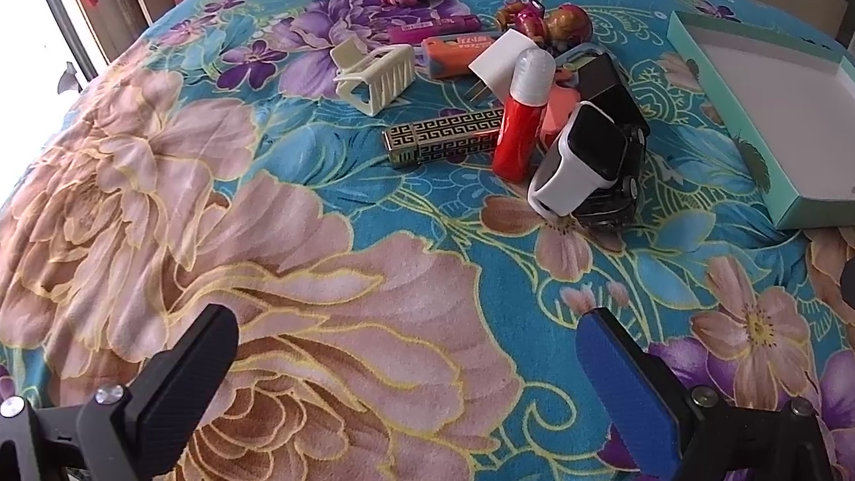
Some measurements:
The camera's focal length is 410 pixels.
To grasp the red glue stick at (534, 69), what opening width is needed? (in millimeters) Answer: 20 mm
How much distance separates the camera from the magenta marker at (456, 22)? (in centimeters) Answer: 33.0 cm
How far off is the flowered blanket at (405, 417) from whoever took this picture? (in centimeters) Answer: 14.5 cm
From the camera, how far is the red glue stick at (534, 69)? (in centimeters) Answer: 17.6 cm
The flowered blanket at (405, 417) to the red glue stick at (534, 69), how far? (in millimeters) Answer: 161 mm
